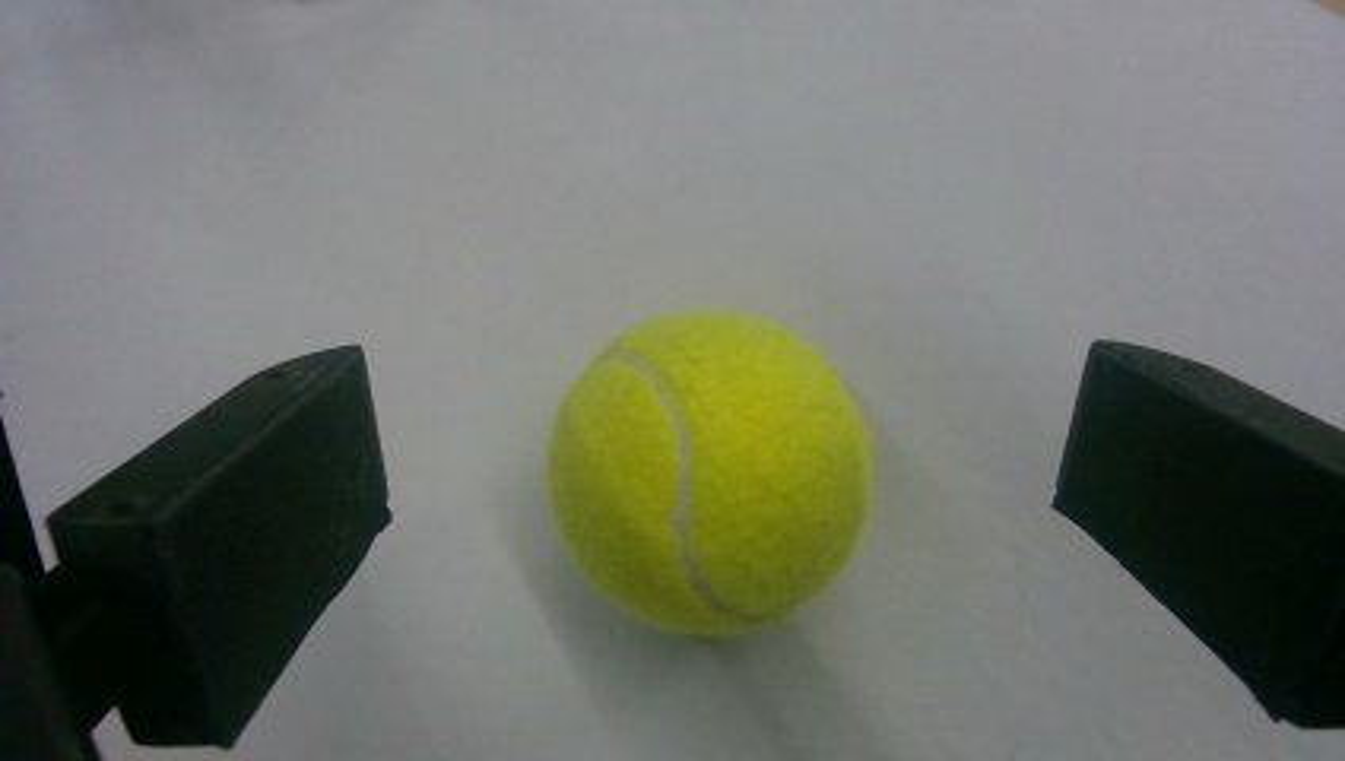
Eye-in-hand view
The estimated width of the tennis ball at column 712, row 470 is 0.061 meters.
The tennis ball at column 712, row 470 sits 0.115 meters from the camera.
